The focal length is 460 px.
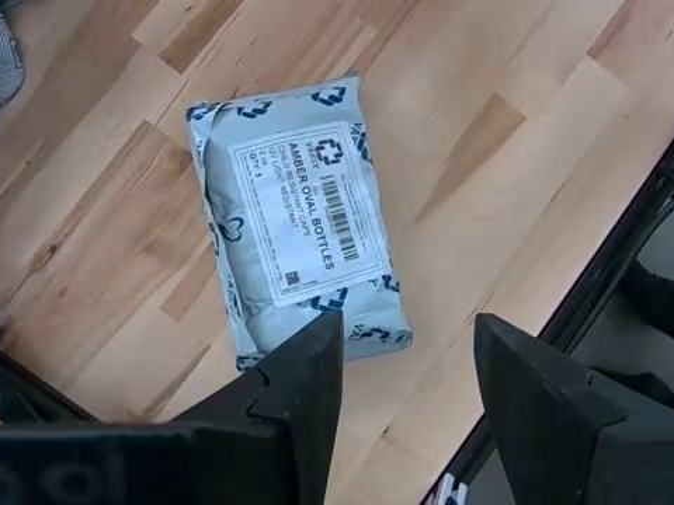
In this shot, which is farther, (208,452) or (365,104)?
(365,104)

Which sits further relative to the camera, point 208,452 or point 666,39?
point 666,39

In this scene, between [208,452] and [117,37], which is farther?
[117,37]

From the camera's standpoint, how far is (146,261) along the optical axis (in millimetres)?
322

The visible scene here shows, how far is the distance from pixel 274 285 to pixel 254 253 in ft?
0.07

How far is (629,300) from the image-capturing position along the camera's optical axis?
3.865ft

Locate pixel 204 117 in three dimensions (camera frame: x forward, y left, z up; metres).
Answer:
(0.281, 0.079, 0.081)

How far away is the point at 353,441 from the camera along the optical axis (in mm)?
319

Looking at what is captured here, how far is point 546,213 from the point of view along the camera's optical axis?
1.072ft

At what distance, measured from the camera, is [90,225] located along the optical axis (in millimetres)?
322

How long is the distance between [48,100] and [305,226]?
0.20m

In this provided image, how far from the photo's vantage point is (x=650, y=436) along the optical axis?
0.169 feet

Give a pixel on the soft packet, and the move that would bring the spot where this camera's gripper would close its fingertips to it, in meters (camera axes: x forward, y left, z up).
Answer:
(296, 234), offset (0.171, 0.043, 0.031)

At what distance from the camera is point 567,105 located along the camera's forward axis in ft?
1.08

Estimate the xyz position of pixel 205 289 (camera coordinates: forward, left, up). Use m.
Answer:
(0.321, 0.090, -0.026)

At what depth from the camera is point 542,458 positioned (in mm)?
75

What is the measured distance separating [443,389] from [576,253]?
0.14 metres

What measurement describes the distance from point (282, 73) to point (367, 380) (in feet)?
0.74
